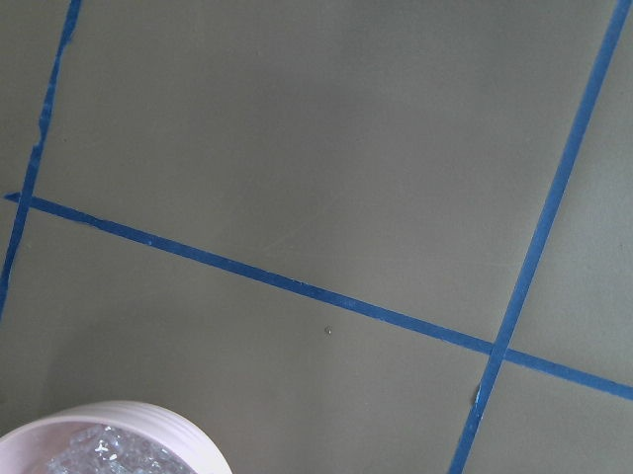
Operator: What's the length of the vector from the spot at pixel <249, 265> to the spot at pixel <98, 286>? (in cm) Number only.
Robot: 12.9
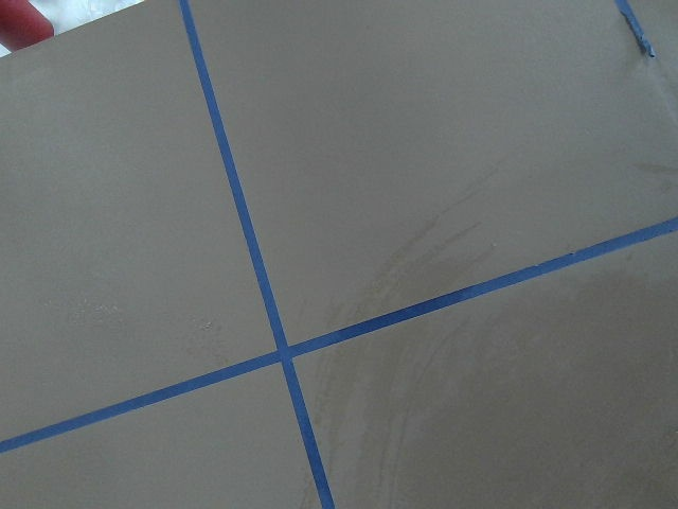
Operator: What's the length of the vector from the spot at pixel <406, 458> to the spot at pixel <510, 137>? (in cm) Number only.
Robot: 29.8
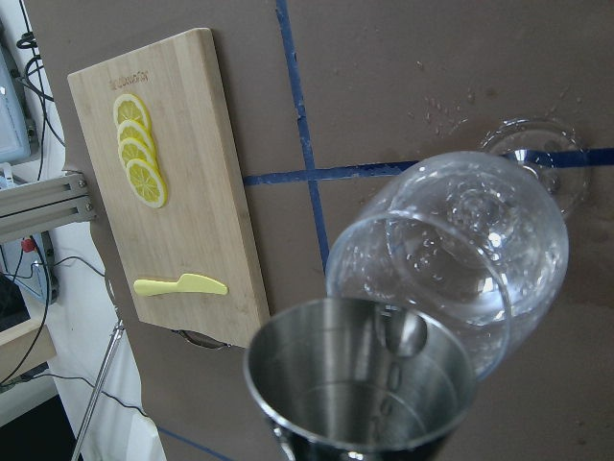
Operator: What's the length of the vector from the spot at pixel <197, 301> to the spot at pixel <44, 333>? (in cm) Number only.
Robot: 85.9
